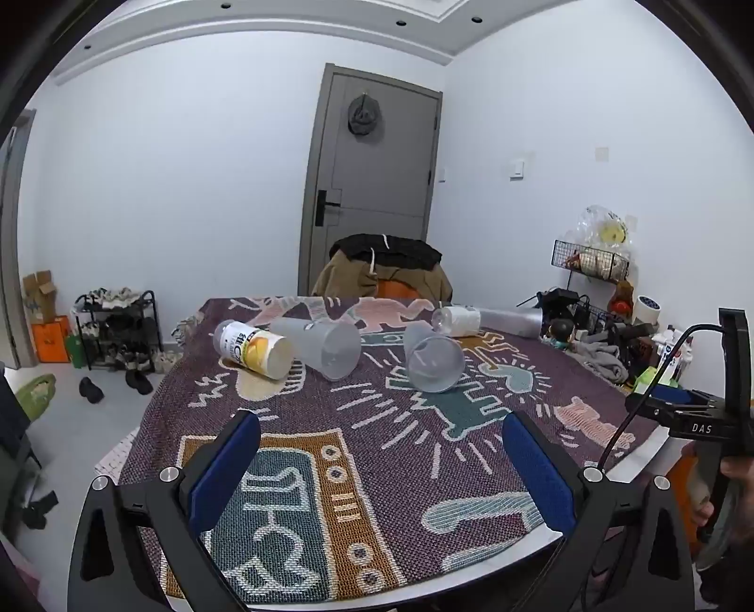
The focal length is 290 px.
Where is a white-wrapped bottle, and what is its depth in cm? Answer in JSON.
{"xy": [263, 351], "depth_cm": 36.6}
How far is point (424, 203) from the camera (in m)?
1.92
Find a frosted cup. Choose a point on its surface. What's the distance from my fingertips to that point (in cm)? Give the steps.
Where the fingertips would meet: at (379, 402), depth ≈ 13.1 cm
Frosted cup: at (436, 364), depth ≈ 40.5 cm
Ahead = object depth - fingertip depth = 40.5 - 13.1 = 27.4 cm
Right of the fingertips ≈ 8.0 cm
Down from the fingertips ≈ 1.9 cm
Straight-line distance = √(ahead² + right² + down²) = √(27.4² + 8.0² + 1.9²) = 28.6 cm
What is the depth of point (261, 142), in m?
1.41
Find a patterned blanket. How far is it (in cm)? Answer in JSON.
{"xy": [375, 485], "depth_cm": 24.4}
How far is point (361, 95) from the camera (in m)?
1.46
